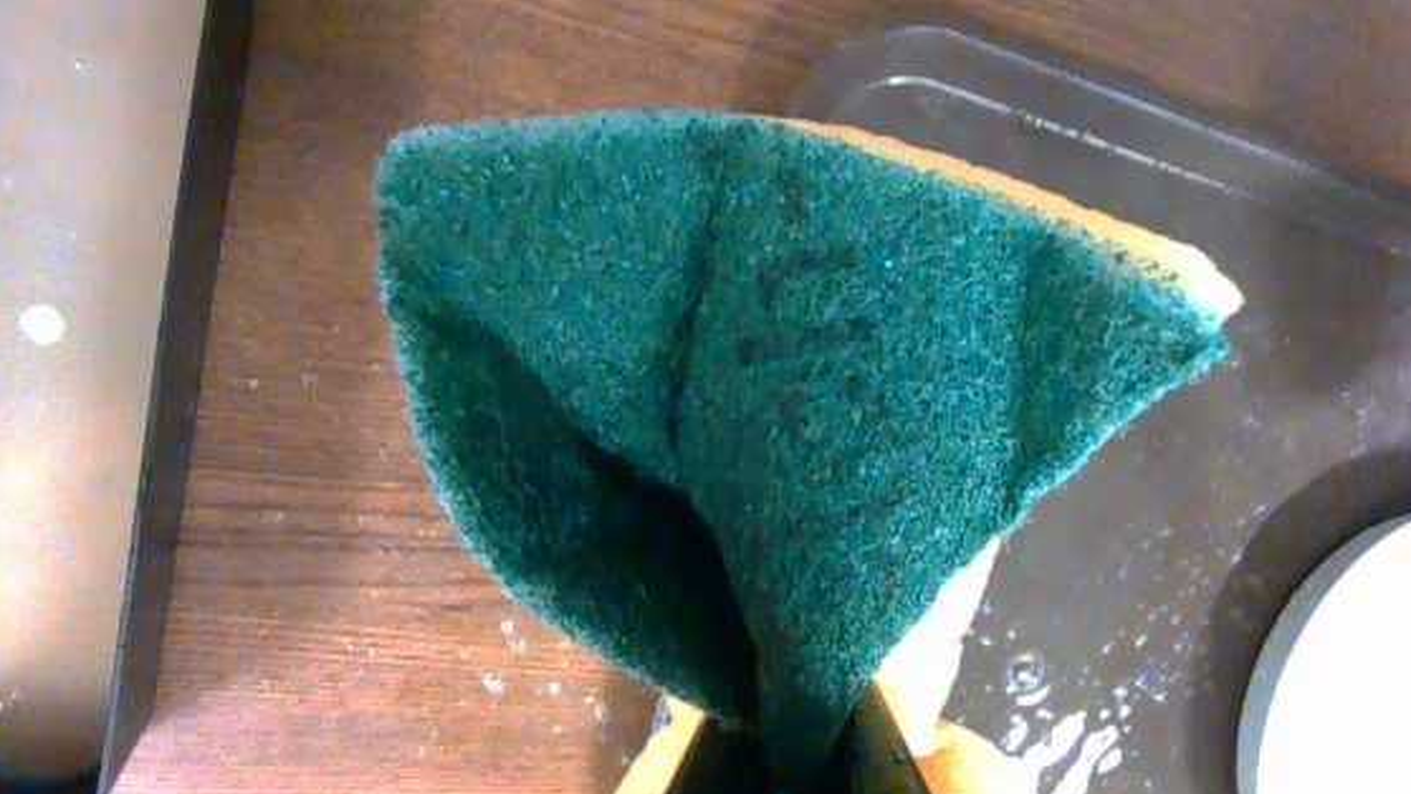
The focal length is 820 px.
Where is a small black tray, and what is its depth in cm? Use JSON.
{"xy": [1341, 428], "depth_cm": 32.2}
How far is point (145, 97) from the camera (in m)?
0.200
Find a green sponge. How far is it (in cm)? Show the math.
Position in the image: (772, 357)
Endpoints: (543, 617), (876, 153)
Span in the image = √((876 − 543)² + (617 − 153)²) = 571 px
Physical span ≈ 5.5 cm
Distance = focal length × physical span ÷ span in the image = 820 × 5.5 ÷ 571 = 7.9 cm
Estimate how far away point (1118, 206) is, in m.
0.283
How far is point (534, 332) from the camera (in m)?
0.079
